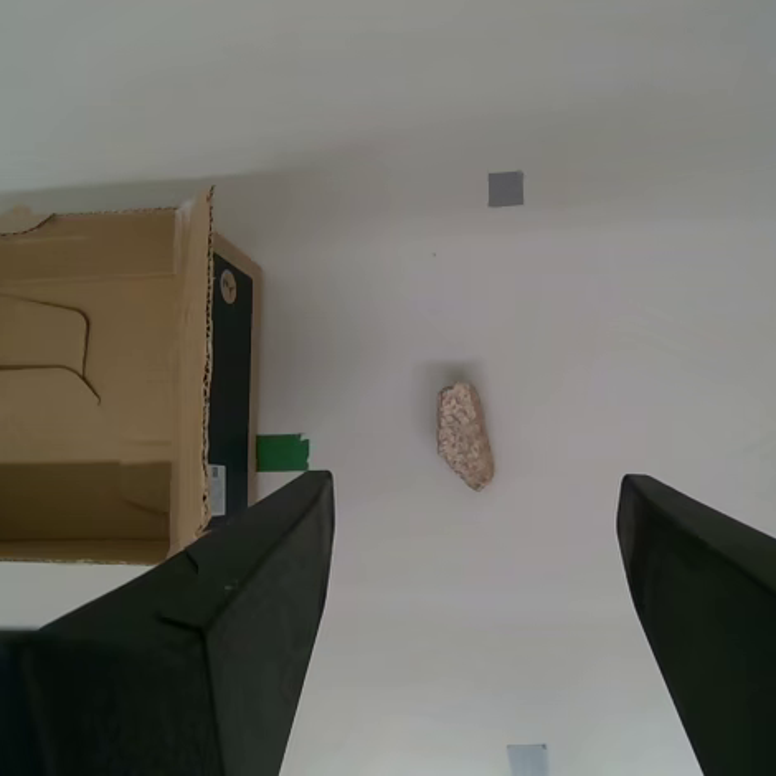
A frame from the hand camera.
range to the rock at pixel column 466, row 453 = 0.404 metres
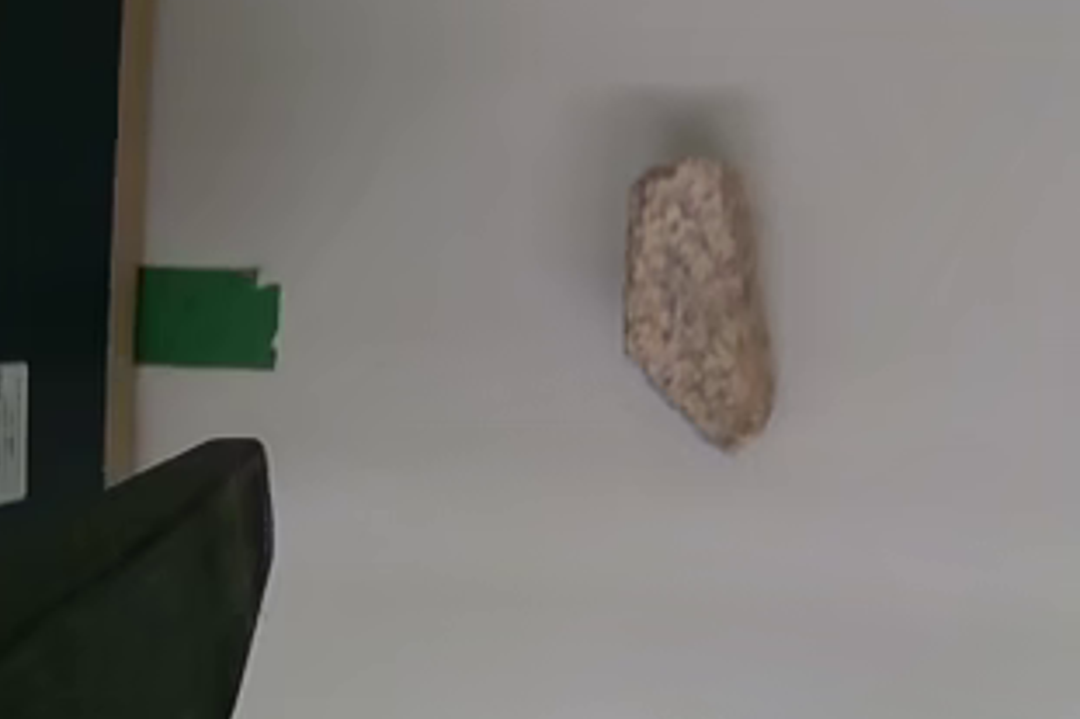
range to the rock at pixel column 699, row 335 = 0.304 metres
